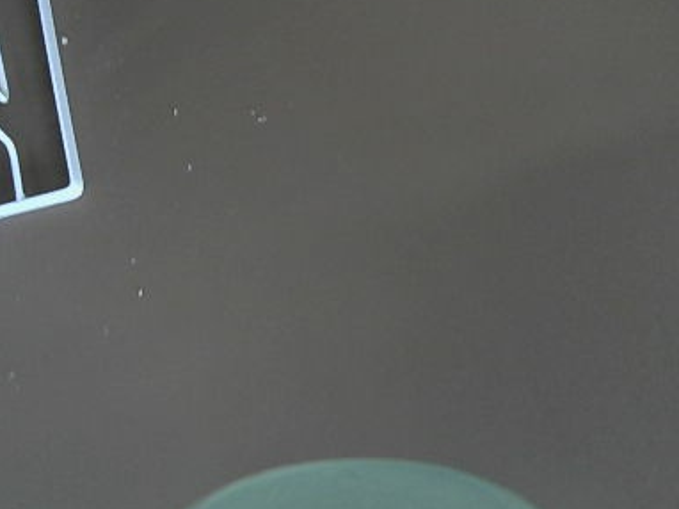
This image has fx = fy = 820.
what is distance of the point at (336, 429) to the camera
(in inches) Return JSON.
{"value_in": 14.7}

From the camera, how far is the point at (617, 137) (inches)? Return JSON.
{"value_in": 15.4}

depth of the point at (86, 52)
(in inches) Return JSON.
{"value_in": 15.9}

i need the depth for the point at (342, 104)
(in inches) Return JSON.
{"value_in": 15.6}

